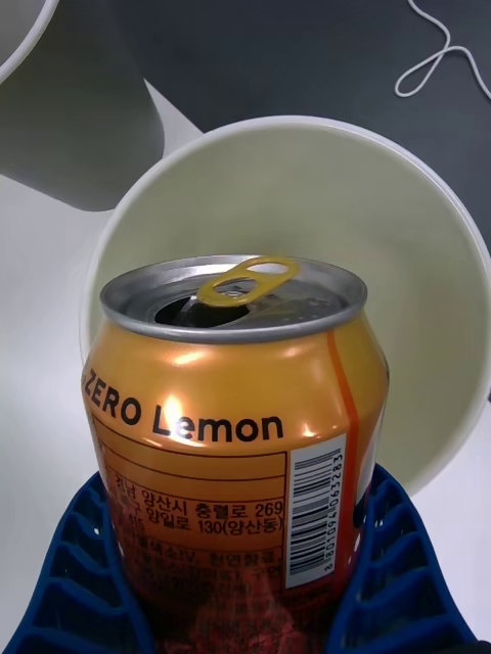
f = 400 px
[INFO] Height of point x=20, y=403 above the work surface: 0 mm
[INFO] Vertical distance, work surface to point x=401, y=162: 251 mm
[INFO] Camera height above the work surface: 453 mm
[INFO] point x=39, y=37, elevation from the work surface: 246 mm
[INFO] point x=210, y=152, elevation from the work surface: 245 mm
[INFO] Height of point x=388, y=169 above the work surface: 241 mm
